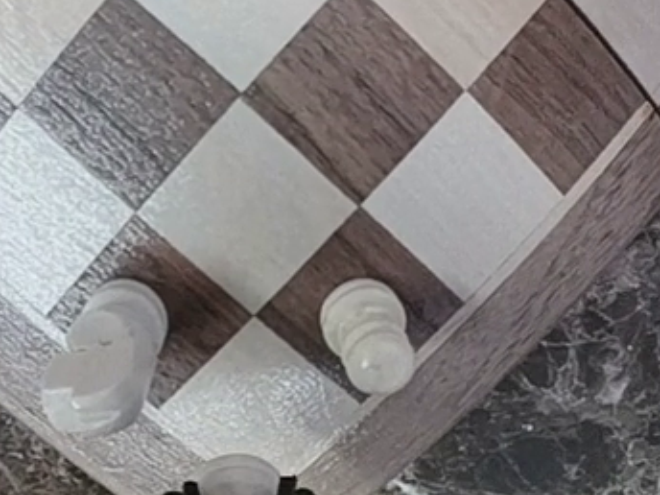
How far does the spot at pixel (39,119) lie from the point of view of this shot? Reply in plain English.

Around 4.4 inches.

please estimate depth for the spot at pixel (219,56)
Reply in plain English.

It's 4.5 inches away.

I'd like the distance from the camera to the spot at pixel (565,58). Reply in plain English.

Its depth is about 4.8 inches.

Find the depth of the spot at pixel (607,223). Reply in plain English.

Looks like 5.2 inches.

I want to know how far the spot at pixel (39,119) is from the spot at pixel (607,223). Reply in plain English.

It's about 4.6 inches.

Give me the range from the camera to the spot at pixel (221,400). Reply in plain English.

I'd estimate 5.2 inches.

